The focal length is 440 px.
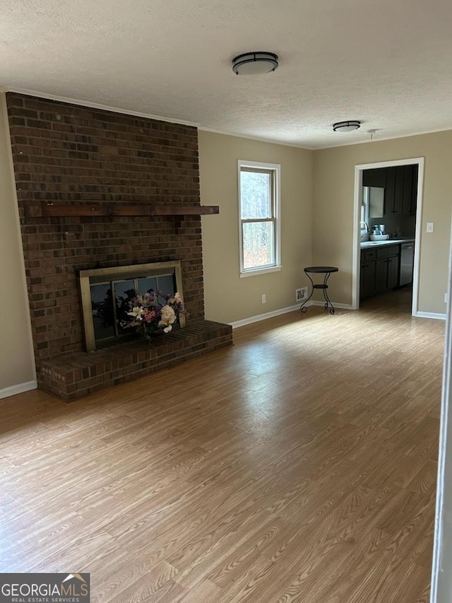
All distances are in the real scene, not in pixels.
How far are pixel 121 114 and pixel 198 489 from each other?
3.38 metres

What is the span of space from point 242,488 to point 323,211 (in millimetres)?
5274

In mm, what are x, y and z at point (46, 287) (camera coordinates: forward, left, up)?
(3678, 1510, 119)

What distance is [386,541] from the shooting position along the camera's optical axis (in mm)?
1873

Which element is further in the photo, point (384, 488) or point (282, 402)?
point (282, 402)

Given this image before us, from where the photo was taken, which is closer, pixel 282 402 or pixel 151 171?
pixel 282 402

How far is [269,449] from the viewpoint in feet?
8.74

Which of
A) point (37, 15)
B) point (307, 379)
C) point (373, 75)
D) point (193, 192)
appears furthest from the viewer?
point (193, 192)

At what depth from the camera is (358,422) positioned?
9.77 feet

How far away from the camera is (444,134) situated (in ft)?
17.8

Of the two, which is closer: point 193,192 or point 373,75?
point 373,75

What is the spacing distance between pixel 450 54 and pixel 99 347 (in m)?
3.52

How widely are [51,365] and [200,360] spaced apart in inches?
56.3

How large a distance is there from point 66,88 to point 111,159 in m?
0.79

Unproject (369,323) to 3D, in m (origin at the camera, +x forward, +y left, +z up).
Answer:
(5.75, -1.89, -0.29)

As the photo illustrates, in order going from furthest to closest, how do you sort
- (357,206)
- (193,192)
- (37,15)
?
(357,206)
(193,192)
(37,15)

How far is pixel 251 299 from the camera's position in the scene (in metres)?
5.91

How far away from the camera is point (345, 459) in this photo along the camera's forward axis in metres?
2.52

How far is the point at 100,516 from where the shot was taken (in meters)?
2.10

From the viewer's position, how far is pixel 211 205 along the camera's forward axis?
5.18 m

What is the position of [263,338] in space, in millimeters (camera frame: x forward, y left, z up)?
(5152, -438, -442)

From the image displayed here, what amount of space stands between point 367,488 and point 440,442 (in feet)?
6.16

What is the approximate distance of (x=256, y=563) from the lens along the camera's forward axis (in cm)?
178
